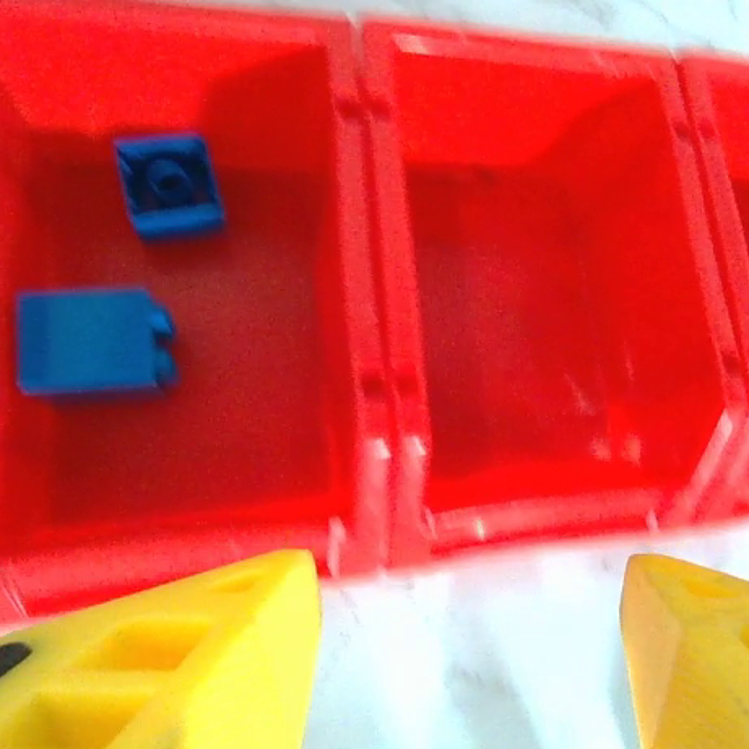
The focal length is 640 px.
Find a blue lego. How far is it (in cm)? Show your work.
Location: (173, 202)
Edges: (160, 136), (181, 236)
Span in the image = √((181 - 160)² + (236 - 136)²) = 102 px
True span ≈ 3.6 cm
Depth = focal length × true span / span in the image = 640 × 3.6 / 102 = 22.6 cm
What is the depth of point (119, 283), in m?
0.240
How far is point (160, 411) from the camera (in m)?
0.234
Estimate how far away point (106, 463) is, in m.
0.226
